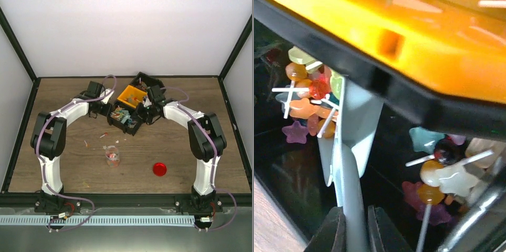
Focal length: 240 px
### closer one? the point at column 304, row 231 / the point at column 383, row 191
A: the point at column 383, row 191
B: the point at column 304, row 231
B

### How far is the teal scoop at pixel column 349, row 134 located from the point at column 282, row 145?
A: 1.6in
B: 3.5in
B

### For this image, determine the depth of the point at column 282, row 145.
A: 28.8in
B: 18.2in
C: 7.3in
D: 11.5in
C

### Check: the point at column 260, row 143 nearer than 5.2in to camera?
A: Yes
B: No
B

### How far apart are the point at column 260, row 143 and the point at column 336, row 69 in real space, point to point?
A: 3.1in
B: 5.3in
B

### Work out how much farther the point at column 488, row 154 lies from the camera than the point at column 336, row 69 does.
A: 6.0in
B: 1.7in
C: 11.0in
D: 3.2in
B

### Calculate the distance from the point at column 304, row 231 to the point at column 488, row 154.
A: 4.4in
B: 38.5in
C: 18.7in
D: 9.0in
A

